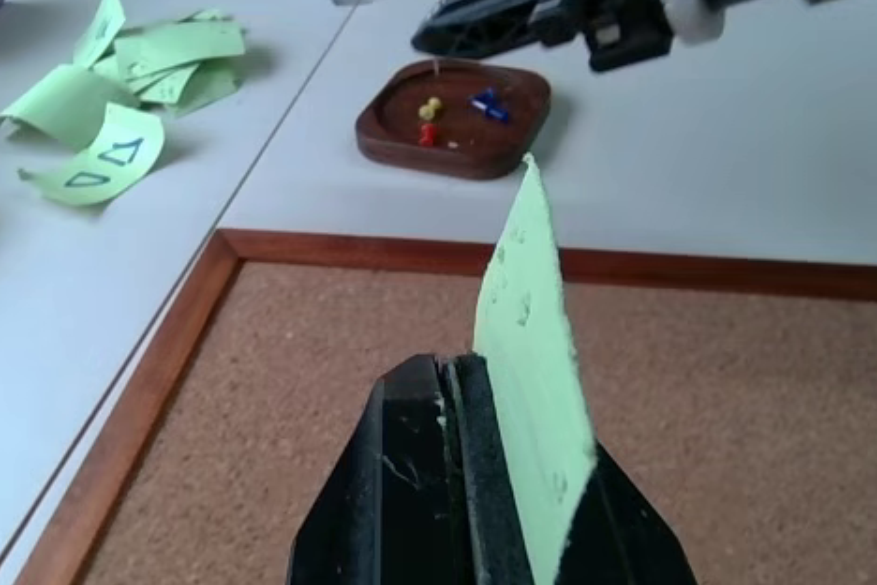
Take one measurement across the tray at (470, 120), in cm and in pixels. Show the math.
Actual span ≈ 9.2 cm
Opposite edges: (368, 105), (539, 131)
Apparent span = sqrt((539 - 368)^2 + (131 - 105)^2) = 173 px
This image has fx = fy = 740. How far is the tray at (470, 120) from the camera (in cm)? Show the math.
Distance = focal length * actual span / apparent span = 740 * 9.2 / 173 = 39.4 cm
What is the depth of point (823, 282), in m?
0.269
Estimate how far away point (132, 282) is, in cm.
33.2
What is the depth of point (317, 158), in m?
0.393
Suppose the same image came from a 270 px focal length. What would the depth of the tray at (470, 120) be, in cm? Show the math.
Distance = focal length * actual span / apparent span = 270 * 9.2 / 173 = 14.4 cm
